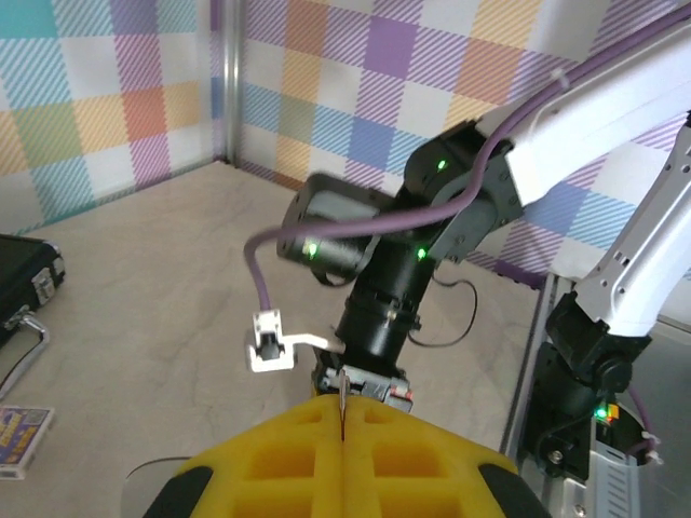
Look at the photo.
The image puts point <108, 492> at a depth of 35.9 centimeters.
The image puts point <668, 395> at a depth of 55.9 centimeters.
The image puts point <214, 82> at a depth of 89.7 centimeters.
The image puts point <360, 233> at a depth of 27.9 centimeters.
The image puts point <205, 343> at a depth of 51.2 centimeters.
